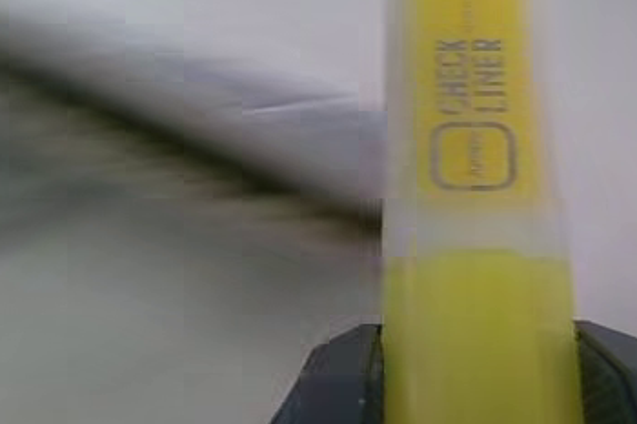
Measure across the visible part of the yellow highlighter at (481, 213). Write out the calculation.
Real size ≈ 2.4 cm
Opposite edges: (384, 215), (558, 212)
Apparent size = sqrt((558 - 384)^2 + (215 - 212)^2) = 174 px
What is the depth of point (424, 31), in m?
0.12
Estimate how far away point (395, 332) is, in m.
0.09
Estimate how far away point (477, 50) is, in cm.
11.4
